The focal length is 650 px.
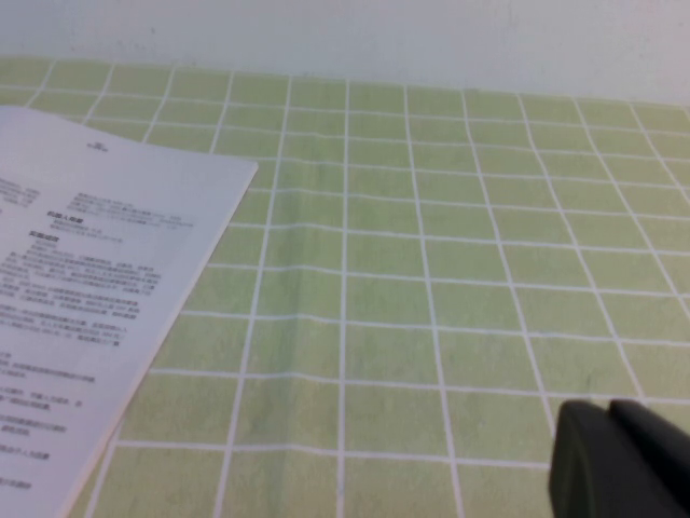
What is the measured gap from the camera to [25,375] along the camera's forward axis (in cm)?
29.5

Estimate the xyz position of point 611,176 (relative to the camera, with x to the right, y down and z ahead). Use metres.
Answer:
(0.199, -0.066, 0.471)

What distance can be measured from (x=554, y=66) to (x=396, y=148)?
174 millimetres

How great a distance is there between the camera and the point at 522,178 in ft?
1.516

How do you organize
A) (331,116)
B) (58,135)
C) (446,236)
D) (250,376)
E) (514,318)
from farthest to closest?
(331,116) → (58,135) → (446,236) → (514,318) → (250,376)

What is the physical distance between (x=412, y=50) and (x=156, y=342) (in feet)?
1.141

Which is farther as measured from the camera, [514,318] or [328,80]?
[328,80]

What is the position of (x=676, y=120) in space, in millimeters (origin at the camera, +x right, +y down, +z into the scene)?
(284, -123, 546)

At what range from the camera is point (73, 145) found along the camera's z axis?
44.7 cm

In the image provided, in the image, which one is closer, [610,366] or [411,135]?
[610,366]

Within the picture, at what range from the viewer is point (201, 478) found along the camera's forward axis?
0.864 feet

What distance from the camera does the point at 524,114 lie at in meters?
0.534

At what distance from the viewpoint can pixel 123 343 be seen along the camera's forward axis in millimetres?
314

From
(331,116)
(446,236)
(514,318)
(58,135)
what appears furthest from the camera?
(331,116)

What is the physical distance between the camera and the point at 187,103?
19.98 inches

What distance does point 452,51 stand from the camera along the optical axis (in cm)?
54.2

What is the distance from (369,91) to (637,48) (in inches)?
8.74

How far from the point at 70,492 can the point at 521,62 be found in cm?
46.9

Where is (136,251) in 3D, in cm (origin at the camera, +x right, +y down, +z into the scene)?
(-11.2, -0.9, 36.7)

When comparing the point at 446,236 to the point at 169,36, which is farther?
the point at 169,36

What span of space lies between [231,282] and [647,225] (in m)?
0.273

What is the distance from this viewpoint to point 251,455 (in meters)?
0.273

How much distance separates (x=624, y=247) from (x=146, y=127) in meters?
0.336
